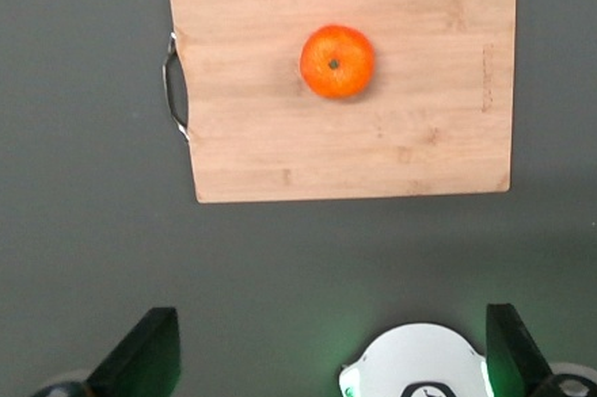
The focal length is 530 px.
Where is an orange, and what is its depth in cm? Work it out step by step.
Pixel: (338, 57)
Edges: (300, 61), (373, 61)
Apparent size = 373 - 300 = 73 px
Actual size ~ 6.5 cm
Distance from the camera = focal length * actual size / apparent size = 530 * 6.5 / 73 = 47.2 cm
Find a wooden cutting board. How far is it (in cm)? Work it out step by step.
Pixel: (428, 129)
Edges: (186, 84), (511, 71)
Apparent size = sqrt((511 - 186)**2 + (84 - 71)**2) = 325 px
Actual size ~ 32.3 cm
Distance from the camera = focal length * actual size / apparent size = 530 * 32.3 / 325 = 52.7 cm
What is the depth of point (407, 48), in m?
0.515
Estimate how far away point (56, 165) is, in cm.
55.3
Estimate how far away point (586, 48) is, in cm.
52.9
